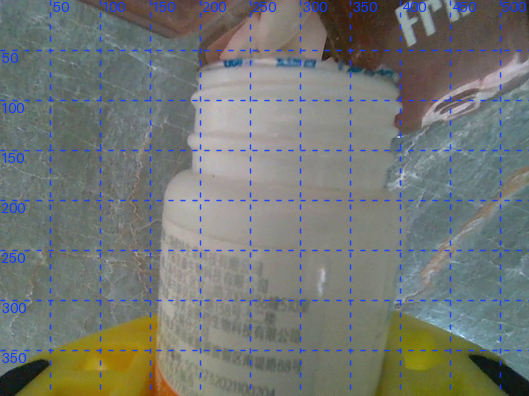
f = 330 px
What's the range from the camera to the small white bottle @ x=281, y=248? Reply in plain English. That's 0.05 m.
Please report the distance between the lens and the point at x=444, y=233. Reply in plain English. I'd estimate 0.11 m.
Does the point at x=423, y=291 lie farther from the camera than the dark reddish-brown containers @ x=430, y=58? yes
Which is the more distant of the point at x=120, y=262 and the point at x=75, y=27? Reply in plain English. The point at x=120, y=262 is farther.
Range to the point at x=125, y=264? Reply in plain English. Roughly 0.15 m from the viewpoint.
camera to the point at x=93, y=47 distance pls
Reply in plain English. The point at x=93, y=47 sits about 0.09 m away.
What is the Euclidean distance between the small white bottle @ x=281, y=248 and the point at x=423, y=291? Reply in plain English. They're about 0.10 m apart.
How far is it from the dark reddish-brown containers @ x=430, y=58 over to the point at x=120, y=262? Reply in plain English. Around 0.14 m.
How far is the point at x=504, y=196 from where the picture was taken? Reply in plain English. Roughly 0.10 m from the viewpoint.
